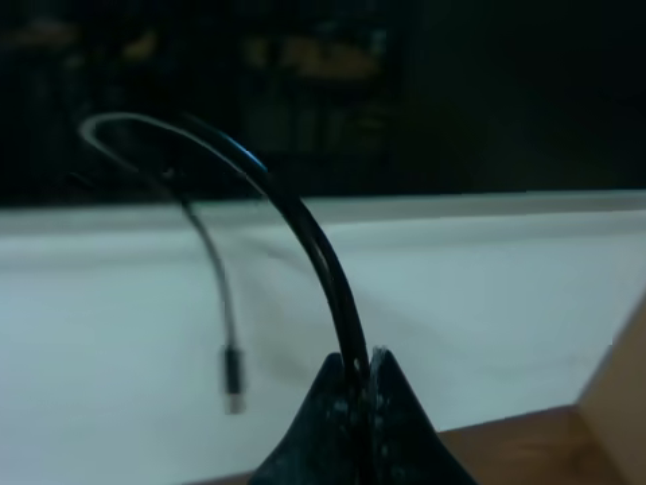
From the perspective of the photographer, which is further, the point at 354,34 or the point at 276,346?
the point at 276,346

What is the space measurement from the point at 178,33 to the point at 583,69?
412 mm

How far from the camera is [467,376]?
0.58 m

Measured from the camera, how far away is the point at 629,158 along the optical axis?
52.8 cm

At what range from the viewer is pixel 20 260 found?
366mm

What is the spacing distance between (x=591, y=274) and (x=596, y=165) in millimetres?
137

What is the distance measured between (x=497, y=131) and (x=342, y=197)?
0.19m

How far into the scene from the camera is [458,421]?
63.4 centimetres

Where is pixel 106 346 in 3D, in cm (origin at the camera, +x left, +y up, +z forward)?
(19.1, -9.3, 40.0)

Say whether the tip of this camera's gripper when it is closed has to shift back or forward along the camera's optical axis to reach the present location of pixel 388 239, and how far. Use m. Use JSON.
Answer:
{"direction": "forward", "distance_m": 0.333}

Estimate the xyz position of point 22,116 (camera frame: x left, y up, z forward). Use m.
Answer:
(0.248, 0.104, 0.373)

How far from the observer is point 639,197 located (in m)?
0.52

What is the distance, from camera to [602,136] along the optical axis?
50.2cm

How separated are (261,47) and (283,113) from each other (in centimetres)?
6.0

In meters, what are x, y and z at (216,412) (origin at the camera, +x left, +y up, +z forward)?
(0.115, -0.185, 0.482)

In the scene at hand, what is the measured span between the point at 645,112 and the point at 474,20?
267 millimetres

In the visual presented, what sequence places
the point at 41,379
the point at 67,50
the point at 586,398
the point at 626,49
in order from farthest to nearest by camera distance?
the point at 586,398, the point at 626,49, the point at 41,379, the point at 67,50

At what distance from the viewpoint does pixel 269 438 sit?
0.53m

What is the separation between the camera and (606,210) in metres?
0.49

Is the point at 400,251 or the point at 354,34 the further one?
the point at 400,251

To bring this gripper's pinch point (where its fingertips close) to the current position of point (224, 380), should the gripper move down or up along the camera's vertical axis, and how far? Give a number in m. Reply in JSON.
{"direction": "down", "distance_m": 0.108}

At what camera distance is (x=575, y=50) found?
1.447 feet

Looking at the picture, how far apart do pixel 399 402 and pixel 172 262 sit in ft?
1.09

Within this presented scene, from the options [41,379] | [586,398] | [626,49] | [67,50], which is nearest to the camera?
[67,50]

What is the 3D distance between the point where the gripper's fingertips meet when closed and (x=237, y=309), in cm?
33.3

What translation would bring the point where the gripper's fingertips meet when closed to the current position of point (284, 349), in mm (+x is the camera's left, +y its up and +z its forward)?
(45, -77, 363)

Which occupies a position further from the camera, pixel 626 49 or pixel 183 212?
pixel 626 49
